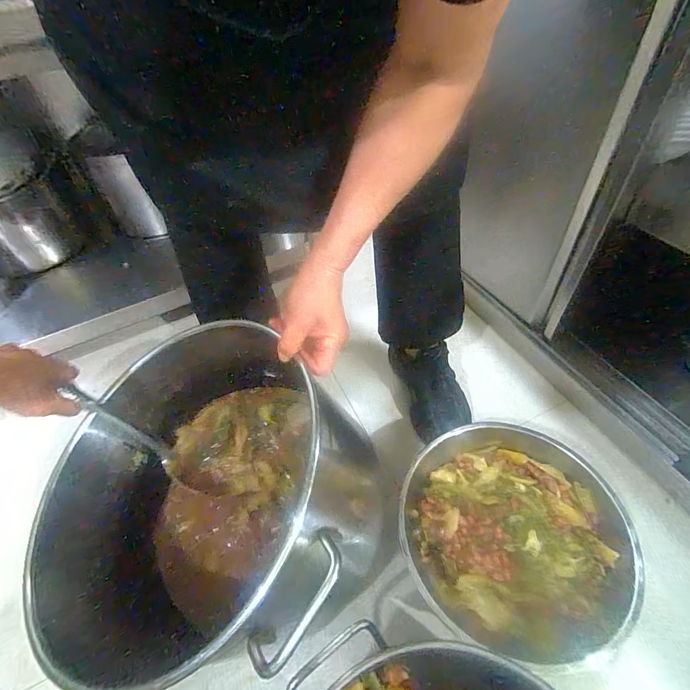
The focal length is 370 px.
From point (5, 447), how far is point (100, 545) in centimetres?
78.2

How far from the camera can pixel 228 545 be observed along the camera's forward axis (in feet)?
1.749

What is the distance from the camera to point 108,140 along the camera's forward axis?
101.5 centimetres

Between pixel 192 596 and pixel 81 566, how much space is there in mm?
147

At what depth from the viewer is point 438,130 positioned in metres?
0.326

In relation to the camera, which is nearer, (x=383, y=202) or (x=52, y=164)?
(x=383, y=202)

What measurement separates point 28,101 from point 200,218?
2.830ft

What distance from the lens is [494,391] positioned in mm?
748

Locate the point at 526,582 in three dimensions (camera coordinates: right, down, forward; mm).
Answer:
(230, 300, 461)

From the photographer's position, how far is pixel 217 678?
1.586 ft

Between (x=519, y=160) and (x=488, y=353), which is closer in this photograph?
(x=519, y=160)

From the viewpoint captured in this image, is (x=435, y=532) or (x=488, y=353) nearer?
(x=435, y=532)

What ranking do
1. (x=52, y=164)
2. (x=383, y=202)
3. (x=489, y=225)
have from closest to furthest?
(x=383, y=202), (x=489, y=225), (x=52, y=164)

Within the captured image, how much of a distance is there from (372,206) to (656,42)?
0.391m

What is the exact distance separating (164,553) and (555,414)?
2.251ft

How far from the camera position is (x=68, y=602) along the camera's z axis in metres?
0.420

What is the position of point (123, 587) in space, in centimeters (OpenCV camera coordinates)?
(-28.3, 31.0, 47.8)

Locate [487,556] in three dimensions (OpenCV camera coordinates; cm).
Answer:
(19.0, 28.1, 48.5)

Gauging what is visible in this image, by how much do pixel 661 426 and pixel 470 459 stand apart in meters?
0.309

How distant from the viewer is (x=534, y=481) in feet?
1.794

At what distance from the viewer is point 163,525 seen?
545 mm

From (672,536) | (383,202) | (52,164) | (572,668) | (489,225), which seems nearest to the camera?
(383,202)

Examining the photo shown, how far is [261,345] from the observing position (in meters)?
0.604
